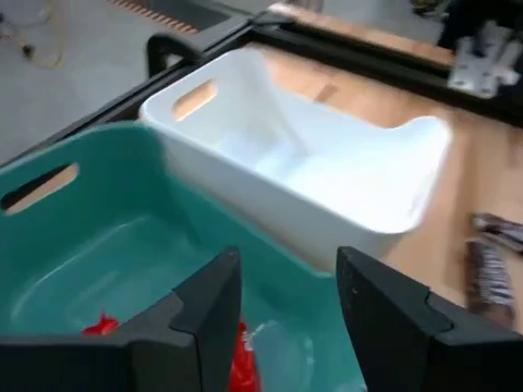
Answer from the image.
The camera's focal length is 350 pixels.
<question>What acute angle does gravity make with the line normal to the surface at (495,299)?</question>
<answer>12 deg</answer>
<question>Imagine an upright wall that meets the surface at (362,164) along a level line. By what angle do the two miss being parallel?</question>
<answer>11 deg</answer>
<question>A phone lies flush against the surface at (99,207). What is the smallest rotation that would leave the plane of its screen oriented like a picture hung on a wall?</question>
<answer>10 deg</answer>
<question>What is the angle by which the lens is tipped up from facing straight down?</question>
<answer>44 deg</answer>
